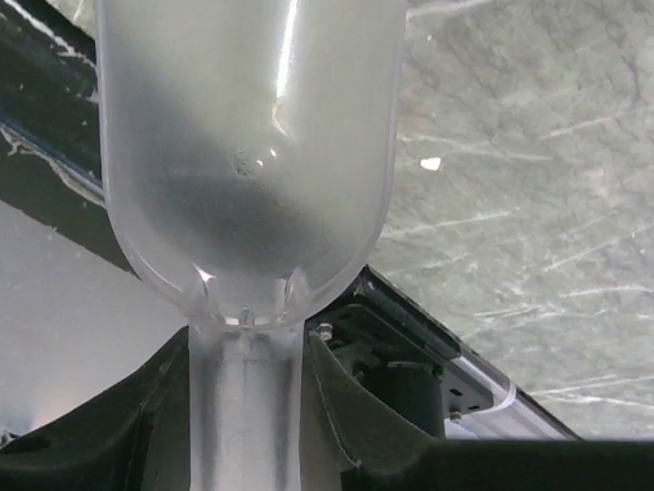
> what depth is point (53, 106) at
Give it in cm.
Roughly 25.8 cm.
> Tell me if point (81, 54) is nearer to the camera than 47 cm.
Yes.
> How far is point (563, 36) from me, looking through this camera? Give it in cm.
Roughly 23.5 cm.
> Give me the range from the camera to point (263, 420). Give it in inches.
Roughly 4.5 in.
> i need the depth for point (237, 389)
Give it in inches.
Roughly 4.5 in.
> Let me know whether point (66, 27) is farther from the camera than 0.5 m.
No.
